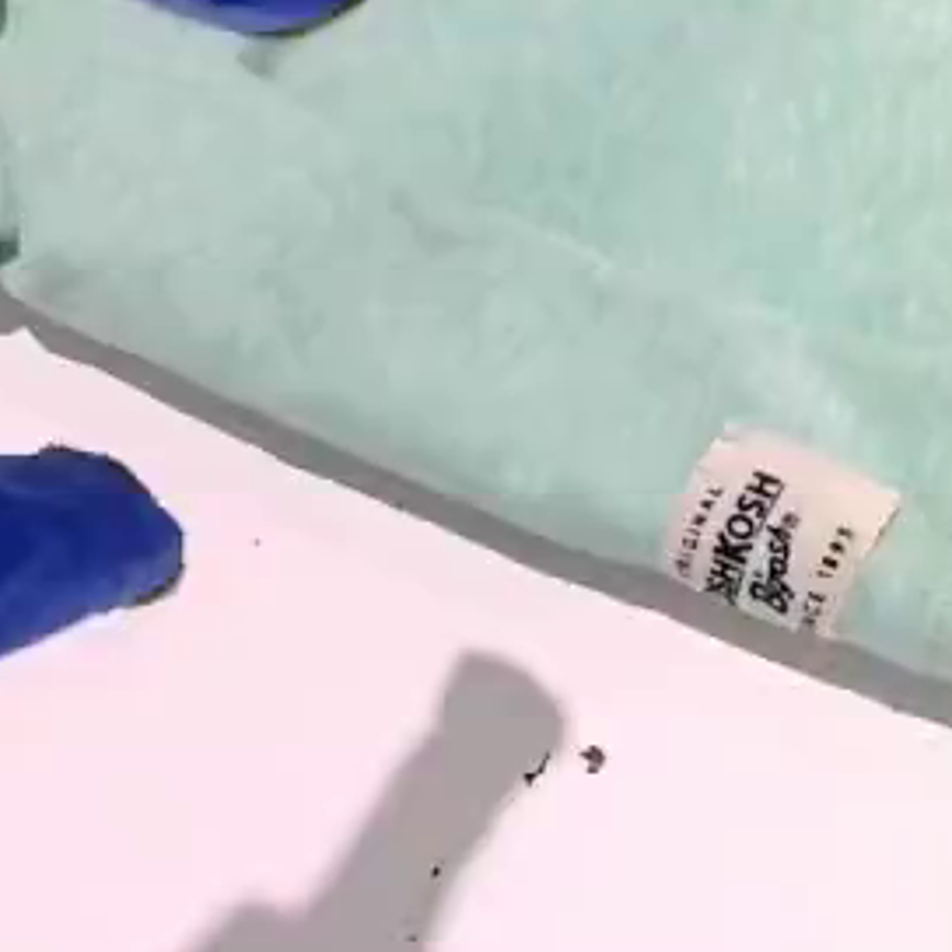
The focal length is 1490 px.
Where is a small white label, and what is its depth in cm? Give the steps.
Pixel: (775, 526)
Endpoints: (691, 489), (857, 572)
Apparent size = √((857 − 691)² + (572 − 489)²) = 186 px
Physical size ≈ 1.9 cm
Distance from the camera = focal length × physical size / apparent size = 1490 × 1.9 / 186 = 15.2 cm
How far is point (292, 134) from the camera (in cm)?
19.5
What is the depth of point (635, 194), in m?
0.18
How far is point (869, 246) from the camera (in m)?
0.17
